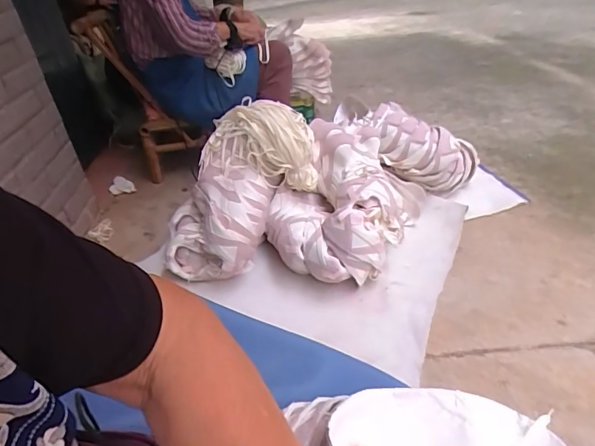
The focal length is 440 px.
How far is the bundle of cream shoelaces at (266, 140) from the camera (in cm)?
113.5
